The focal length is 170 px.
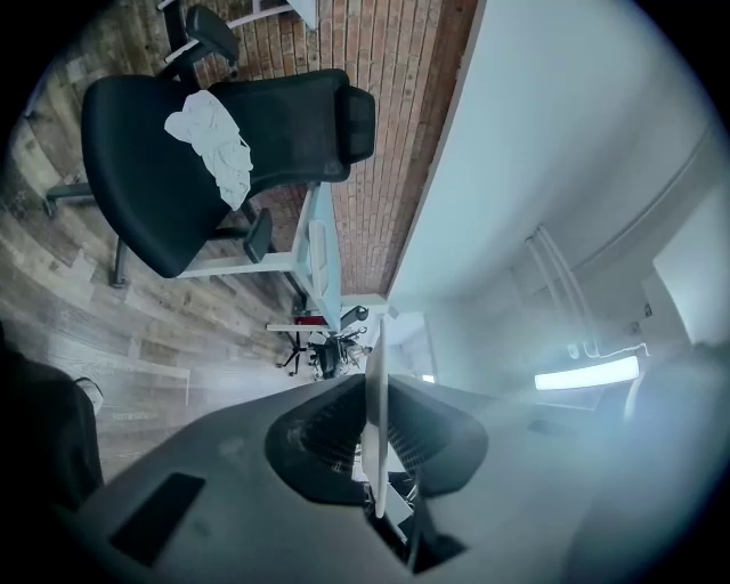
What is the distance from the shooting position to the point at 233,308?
3.640ft

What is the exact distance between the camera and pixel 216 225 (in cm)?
50.3

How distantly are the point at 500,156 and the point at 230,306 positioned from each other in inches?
83.88

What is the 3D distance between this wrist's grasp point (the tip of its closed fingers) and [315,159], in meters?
0.89

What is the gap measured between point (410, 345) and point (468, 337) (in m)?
2.05

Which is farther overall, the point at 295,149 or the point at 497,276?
the point at 497,276

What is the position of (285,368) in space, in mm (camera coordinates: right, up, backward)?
(-1021, -954, -1903)

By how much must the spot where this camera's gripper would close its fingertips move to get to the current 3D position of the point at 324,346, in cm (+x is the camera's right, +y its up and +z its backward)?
(-52.2, -58.3, -181.5)

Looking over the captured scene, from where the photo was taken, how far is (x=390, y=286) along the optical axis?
252.2 centimetres

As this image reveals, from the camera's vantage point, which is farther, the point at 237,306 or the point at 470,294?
the point at 470,294

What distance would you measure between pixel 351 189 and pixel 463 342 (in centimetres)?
283.1

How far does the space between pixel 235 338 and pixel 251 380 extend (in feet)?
1.39

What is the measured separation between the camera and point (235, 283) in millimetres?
1153

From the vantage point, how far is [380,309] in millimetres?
3017

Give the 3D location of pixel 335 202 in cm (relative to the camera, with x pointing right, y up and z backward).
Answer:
(-25.9, 70.9, -126.5)

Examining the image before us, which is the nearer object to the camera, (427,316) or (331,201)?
(331,201)

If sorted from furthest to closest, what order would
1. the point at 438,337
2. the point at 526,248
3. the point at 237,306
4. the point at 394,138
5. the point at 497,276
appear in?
the point at 438,337 → the point at 497,276 → the point at 526,248 → the point at 237,306 → the point at 394,138

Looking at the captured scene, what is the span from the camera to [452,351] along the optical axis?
2614 millimetres

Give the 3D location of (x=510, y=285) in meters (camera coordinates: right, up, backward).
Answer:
(2.046, 0.087, -2.081)

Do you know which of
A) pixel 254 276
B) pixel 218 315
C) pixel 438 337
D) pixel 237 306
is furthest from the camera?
pixel 438 337

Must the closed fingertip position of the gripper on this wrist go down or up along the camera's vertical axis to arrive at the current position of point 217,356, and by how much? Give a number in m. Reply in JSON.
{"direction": "down", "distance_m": 0.376}

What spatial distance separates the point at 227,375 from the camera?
946mm

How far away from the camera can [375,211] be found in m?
1.38

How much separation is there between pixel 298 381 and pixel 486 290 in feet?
11.03

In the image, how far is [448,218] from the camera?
1.30 metres

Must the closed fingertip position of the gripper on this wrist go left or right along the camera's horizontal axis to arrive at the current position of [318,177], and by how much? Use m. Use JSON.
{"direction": "left", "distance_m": 0.246}

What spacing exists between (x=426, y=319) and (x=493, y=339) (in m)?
1.25
